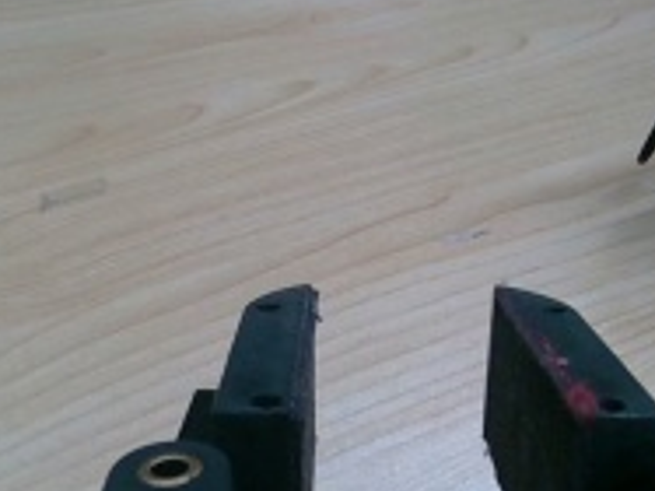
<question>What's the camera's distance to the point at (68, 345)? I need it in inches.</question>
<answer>7.6</answer>
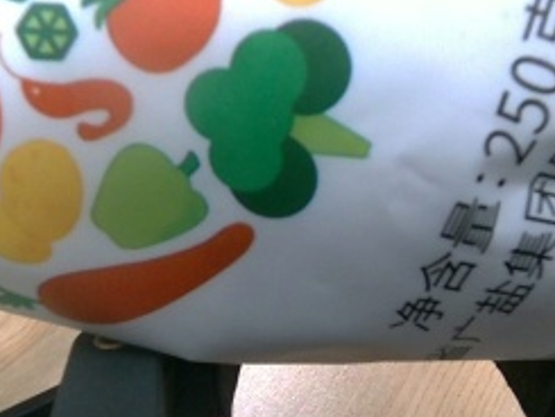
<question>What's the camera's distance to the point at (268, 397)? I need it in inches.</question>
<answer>5.9</answer>
